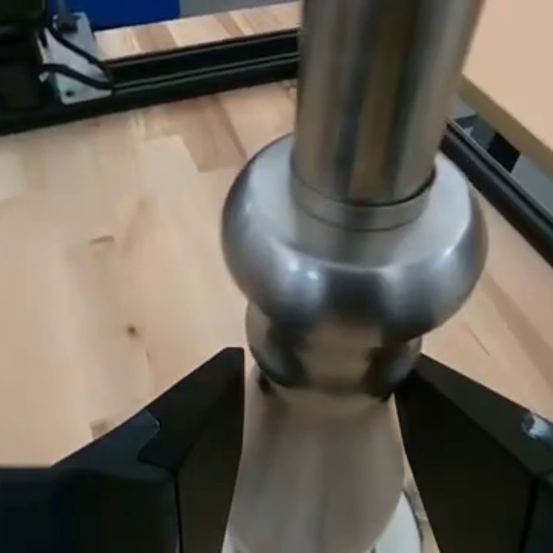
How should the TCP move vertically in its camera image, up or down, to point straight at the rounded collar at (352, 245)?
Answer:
Direction: up.
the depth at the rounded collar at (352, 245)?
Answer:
About 6.3 cm.
